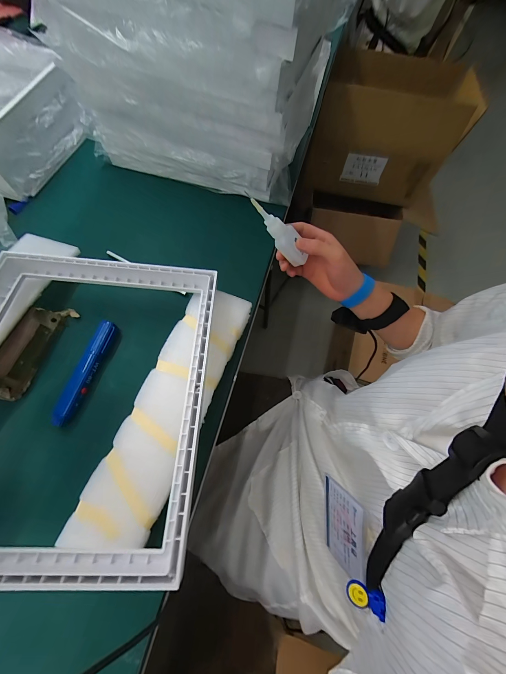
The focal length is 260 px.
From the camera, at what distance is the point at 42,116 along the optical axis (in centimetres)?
42.9

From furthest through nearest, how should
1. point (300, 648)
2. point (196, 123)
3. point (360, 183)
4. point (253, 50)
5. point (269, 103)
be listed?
point (360, 183) > point (300, 648) > point (196, 123) > point (269, 103) > point (253, 50)

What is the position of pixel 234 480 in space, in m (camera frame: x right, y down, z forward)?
(-0.035, 0.268, 0.486)

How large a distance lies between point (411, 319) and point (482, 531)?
35.0 centimetres

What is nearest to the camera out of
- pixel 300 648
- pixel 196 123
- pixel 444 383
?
pixel 444 383

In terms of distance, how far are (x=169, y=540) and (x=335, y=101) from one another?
1.104 metres

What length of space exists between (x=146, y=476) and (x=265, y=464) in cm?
24.8

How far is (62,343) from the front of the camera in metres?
0.373

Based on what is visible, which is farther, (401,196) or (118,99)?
(401,196)

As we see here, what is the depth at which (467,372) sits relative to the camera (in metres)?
0.215

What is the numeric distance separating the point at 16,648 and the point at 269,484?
13.16 inches

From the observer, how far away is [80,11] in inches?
12.33

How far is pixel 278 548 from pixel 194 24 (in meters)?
0.692

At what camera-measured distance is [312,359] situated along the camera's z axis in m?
1.196

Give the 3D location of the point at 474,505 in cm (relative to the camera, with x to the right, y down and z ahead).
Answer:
(13.8, 10.6, 16.2)

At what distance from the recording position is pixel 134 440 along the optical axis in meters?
0.292

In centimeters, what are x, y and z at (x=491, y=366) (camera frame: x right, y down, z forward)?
(18.8, 2.4, 20.5)

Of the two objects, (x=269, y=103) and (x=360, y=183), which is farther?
(x=360, y=183)

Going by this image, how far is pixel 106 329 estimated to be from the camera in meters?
0.362

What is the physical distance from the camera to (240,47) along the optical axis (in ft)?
0.943

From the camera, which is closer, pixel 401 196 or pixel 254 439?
pixel 254 439

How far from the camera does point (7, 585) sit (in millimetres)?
197

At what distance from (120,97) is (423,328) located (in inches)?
22.73
